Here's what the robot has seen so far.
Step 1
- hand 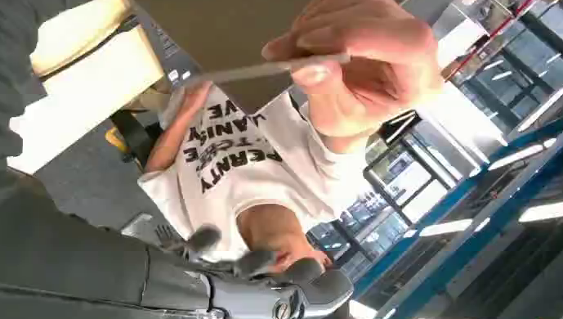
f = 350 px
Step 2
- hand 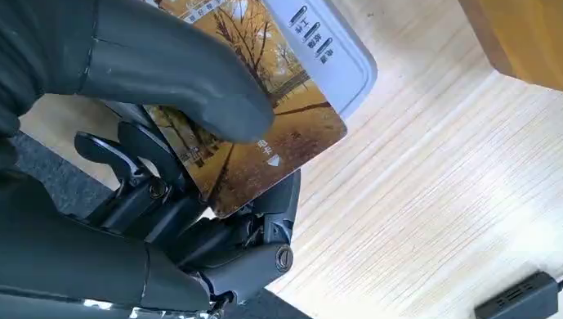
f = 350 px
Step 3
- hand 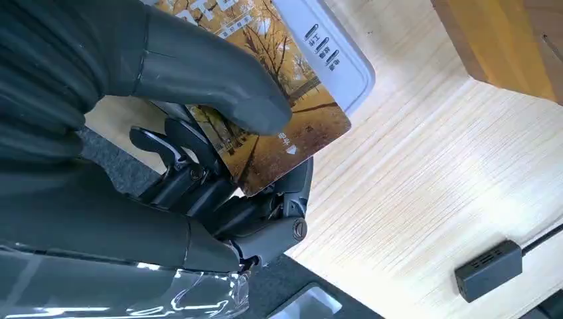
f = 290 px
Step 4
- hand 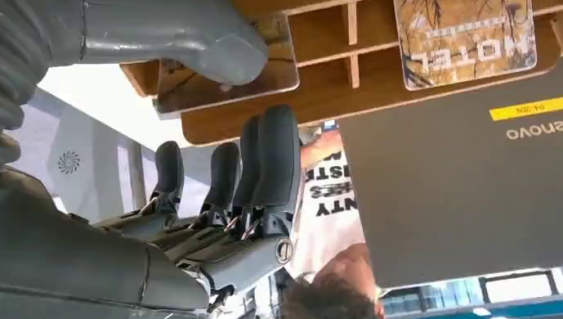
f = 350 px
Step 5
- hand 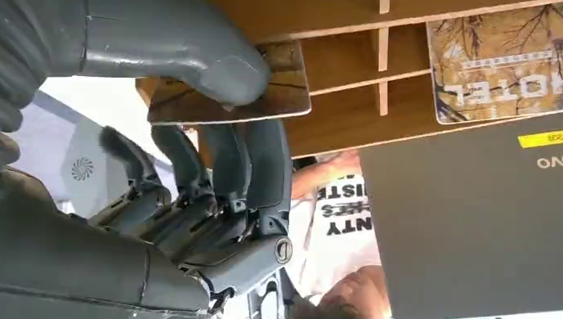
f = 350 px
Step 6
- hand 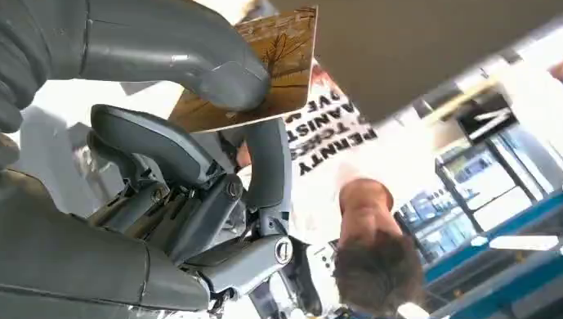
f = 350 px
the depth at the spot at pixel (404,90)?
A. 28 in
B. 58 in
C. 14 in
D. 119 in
C
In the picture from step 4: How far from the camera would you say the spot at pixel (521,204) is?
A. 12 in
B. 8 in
A
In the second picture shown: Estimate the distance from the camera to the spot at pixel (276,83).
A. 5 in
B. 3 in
A
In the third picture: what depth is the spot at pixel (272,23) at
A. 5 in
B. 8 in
A
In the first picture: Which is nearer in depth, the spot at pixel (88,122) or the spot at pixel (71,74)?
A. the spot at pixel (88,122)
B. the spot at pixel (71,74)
B
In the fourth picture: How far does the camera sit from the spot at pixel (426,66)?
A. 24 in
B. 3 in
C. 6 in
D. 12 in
C
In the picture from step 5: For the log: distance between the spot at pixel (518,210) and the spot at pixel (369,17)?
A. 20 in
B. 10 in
B
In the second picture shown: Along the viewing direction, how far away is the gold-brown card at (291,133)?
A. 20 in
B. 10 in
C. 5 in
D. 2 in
C
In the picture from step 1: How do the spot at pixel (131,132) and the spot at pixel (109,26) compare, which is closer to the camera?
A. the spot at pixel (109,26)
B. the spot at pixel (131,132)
A
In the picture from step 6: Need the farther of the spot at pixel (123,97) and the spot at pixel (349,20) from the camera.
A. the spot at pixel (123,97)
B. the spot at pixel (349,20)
A
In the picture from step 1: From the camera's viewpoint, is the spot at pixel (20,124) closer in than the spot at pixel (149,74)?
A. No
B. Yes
B
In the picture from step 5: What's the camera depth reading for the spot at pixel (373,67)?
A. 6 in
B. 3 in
A
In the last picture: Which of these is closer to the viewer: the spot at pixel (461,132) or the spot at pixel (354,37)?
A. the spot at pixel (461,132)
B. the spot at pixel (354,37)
B
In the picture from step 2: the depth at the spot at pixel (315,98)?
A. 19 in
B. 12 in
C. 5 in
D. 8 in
C
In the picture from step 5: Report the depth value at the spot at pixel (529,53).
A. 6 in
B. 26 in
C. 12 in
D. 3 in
A
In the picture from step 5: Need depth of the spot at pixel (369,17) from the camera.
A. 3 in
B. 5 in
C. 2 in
B
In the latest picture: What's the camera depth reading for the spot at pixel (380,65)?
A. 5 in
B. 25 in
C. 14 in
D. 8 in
C
